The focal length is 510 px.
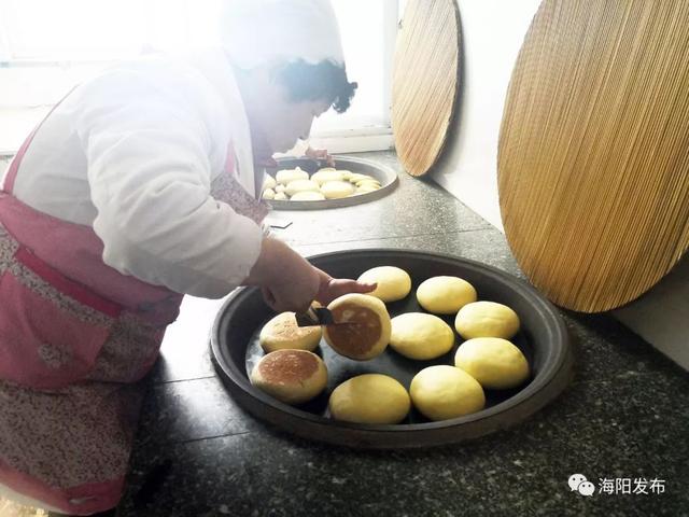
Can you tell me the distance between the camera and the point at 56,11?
7.14 feet

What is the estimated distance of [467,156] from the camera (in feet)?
4.57

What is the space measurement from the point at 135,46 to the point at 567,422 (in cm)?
235

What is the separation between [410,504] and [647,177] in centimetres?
52

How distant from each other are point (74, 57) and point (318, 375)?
2131 mm

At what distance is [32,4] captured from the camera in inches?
83.7

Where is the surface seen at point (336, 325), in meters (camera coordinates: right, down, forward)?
(-0.01, 0.11, 0.82)

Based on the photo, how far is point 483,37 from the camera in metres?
1.26

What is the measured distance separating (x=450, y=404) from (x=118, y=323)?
1.61ft

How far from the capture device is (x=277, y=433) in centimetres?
64

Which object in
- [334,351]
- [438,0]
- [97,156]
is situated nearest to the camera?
[97,156]

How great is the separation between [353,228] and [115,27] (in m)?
1.66

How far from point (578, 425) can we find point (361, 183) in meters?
1.24

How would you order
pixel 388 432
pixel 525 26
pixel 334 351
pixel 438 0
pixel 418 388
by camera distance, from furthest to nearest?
1. pixel 438 0
2. pixel 525 26
3. pixel 334 351
4. pixel 418 388
5. pixel 388 432

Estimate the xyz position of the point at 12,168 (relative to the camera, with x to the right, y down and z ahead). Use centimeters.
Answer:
(-45, -12, 69)

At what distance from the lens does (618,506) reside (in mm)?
510

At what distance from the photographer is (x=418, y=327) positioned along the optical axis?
2.79ft

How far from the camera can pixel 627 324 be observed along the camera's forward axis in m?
0.81

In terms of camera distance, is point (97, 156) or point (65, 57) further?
point (65, 57)

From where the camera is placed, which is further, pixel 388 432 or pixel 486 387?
pixel 486 387

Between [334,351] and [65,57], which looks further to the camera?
[65,57]

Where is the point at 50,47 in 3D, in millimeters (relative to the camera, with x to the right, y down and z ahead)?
(-1275, -912, 2188)

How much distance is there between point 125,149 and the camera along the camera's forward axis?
1.58 feet
